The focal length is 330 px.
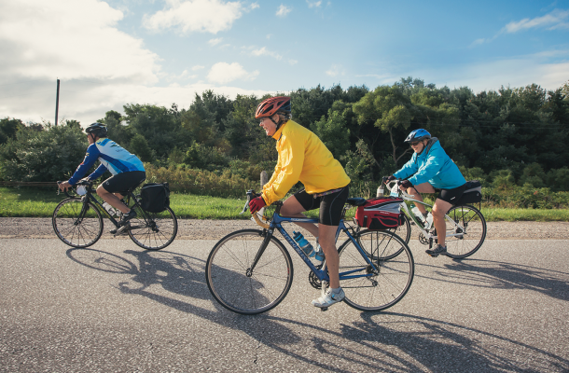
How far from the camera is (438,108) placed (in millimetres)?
39094

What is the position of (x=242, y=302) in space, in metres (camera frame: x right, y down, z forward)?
(-0.43, 1.18, 3.29)

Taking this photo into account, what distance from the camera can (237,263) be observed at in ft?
10.6

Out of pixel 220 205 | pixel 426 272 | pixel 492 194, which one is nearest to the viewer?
pixel 426 272

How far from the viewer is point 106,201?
17.1 feet

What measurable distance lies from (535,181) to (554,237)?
35628 mm

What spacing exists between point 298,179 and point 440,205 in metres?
3.03

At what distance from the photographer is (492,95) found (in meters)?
46.3

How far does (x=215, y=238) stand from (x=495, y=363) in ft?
15.1

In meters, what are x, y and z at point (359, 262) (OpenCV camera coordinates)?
(0.79, 0.80, 3.41)

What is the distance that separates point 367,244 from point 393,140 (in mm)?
37824

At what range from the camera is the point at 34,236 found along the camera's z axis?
5.76 metres

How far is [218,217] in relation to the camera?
8.09 meters

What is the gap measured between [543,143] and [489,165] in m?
9.55

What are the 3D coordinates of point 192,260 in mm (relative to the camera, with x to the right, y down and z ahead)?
(-1331, 1074, 4715)

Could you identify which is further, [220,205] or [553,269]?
[220,205]

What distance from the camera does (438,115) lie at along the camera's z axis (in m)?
38.4

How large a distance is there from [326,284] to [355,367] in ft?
3.14

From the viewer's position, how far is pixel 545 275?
4398 mm

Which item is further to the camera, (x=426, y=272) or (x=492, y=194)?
(x=492, y=194)

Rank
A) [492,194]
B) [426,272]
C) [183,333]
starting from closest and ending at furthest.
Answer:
[183,333] < [426,272] < [492,194]

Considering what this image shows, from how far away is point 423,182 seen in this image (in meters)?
4.89

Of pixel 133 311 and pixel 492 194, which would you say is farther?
pixel 492 194
